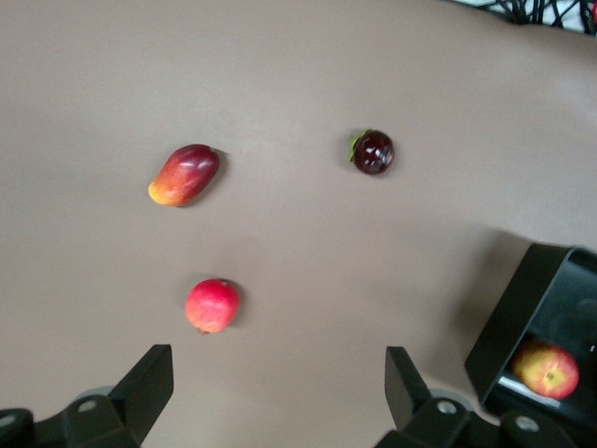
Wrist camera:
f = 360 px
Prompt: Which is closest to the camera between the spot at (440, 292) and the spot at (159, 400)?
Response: spot at (159, 400)

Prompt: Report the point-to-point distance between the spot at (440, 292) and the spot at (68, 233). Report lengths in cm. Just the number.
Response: 62.3

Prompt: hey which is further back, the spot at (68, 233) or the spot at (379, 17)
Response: spot at (68, 233)

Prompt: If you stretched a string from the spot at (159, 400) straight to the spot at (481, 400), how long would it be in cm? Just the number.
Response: 45.9

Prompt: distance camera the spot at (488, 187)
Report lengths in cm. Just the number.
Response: 52.1

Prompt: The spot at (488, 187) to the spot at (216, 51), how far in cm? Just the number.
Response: 45.2

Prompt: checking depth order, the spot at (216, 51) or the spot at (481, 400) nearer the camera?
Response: spot at (481, 400)

